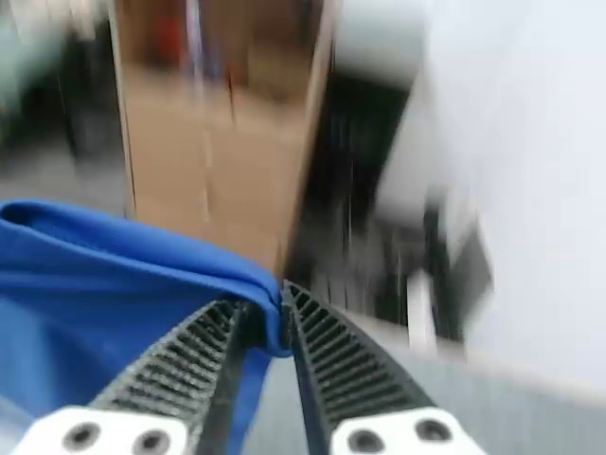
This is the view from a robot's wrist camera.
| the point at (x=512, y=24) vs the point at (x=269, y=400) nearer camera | point at (x=269, y=400) |
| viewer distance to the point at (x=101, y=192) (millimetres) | 1703 |
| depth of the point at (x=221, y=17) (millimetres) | 1189 |
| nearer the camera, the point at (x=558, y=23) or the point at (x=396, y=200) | point at (x=558, y=23) |
